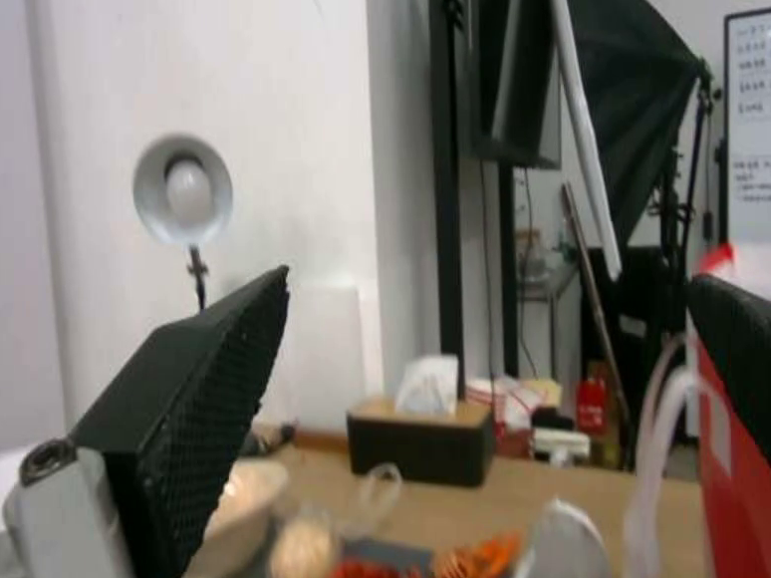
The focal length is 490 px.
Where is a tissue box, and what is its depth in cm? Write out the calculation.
Location: (435, 448)
Edges: (349, 439), (494, 444)
Span in pixels = sqrt((494 - 349)^2 + (444 - 439)^2) = 145 px
Physical span: about 23.9 cm
Depth = focal length * physical span / span in pixels = 490 * 23.9 / 145 = 80.8 cm
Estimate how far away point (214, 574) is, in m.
0.573
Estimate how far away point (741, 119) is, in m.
2.226
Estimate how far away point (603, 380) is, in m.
2.734
